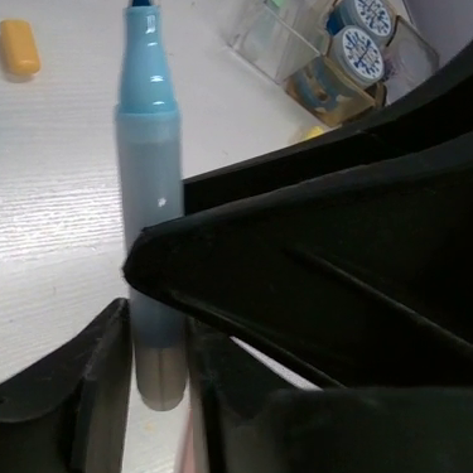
Prompt: Check the length of the yellow highlighter at (x=19, y=51). Answer in cm. Tell me briefly.
Response: Judging from the image, the yellow highlighter at (x=19, y=51) is about 4.4cm long.

Prompt: will need to grip the yellow highlighter at (x=19, y=51), how wide is it
Answer in cm. Tell me briefly.
Response: Side to side, the width of the yellow highlighter at (x=19, y=51) is about 2.4cm.

